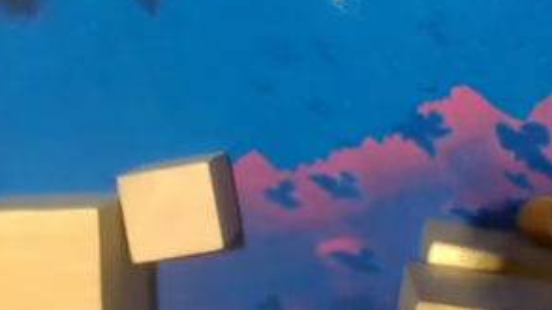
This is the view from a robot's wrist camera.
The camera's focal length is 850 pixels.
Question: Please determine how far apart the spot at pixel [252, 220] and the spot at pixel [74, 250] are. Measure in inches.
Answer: 2.6 inches.

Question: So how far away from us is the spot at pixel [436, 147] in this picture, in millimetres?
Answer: 289 millimetres.

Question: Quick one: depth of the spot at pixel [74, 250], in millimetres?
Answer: 260 millimetres.

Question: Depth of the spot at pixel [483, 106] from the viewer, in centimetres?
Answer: 28.5 centimetres.

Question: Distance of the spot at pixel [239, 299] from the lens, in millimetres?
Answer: 303 millimetres.

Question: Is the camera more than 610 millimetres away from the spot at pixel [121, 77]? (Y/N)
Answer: N.

